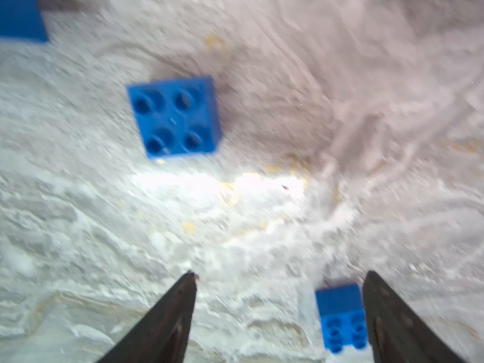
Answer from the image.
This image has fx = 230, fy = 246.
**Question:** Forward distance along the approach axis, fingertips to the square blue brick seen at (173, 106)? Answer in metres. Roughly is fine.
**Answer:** Approx. 0.03 metres.

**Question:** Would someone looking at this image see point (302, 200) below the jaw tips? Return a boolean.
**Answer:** False.

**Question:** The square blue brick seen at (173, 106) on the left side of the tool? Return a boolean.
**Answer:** true

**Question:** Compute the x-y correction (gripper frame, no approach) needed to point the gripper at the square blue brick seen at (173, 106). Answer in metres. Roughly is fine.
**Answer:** Left: 0.04 metres, then up: 0.06 metres.

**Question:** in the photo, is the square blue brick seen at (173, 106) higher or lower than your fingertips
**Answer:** Higher.

